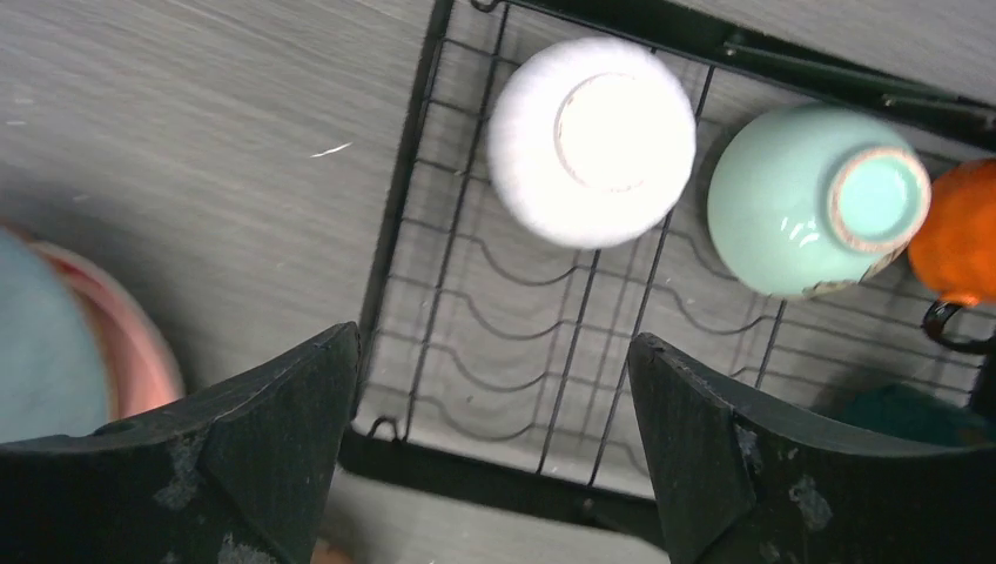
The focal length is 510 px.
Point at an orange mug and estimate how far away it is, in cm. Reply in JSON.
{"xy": [953, 246], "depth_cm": 29.2}
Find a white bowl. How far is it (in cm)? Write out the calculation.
Location: (592, 120)
Edges: (591, 38), (591, 248)
Apparent size = 248 − 38 = 210 px
Physical size ≈ 10.4 cm
Distance = focal length × physical size ÷ apparent size = 510 × 10.4 ÷ 210 = 25.3 cm
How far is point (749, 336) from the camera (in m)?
0.35
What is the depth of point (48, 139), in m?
0.31
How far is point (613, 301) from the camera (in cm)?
34.2
